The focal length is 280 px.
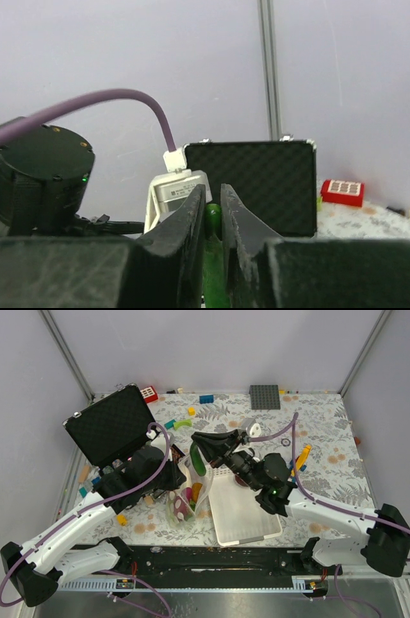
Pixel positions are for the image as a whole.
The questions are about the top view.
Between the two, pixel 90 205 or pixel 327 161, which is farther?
pixel 327 161

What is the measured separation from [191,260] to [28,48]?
613 millimetres

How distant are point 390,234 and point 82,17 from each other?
79.1 centimetres

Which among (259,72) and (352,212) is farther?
(259,72)

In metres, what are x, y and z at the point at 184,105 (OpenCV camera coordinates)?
(-0.054, -0.127, 0.733)

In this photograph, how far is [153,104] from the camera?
0.210 metres

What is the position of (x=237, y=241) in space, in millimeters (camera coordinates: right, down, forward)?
(9, 24, 75)

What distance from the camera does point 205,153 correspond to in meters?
0.640

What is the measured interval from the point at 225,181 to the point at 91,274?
1.981 ft

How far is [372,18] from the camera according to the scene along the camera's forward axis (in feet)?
1.779

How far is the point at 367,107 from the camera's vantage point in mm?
617

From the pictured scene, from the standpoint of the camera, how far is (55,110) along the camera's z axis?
0.155 metres

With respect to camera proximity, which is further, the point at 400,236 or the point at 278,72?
the point at 278,72

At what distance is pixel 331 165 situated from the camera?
77.5cm

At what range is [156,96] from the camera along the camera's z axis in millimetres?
703

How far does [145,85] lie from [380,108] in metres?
0.539

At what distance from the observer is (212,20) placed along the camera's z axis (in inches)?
27.75
